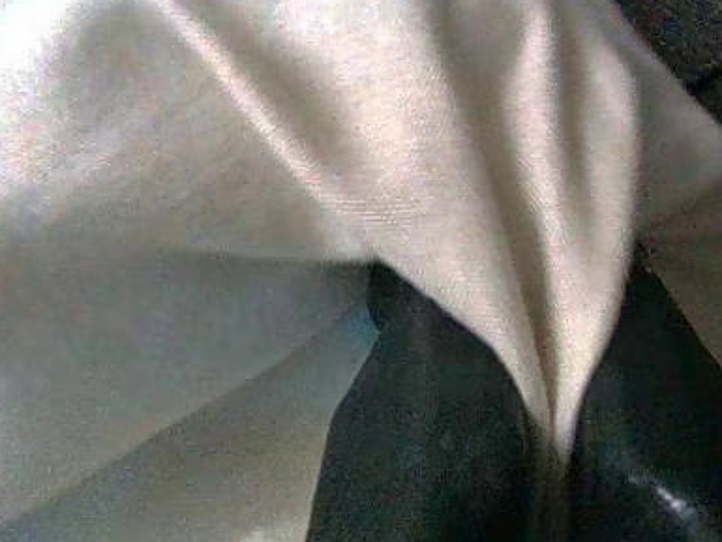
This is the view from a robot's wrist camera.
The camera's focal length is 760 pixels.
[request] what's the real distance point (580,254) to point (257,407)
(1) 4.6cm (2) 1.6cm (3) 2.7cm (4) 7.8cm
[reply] 1
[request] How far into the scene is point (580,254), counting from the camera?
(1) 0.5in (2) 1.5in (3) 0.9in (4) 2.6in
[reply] 4
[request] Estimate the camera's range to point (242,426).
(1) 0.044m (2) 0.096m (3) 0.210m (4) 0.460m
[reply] 2
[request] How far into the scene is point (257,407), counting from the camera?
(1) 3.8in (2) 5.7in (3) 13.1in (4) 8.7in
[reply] 1
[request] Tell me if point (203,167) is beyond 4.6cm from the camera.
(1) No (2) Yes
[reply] 2
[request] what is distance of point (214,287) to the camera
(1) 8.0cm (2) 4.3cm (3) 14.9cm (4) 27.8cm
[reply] 1
